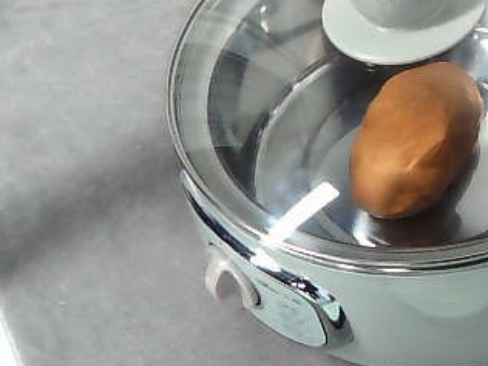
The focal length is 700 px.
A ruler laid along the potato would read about 3.5 in.
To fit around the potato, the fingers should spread 2.5 in.
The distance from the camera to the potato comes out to 13.8 in.
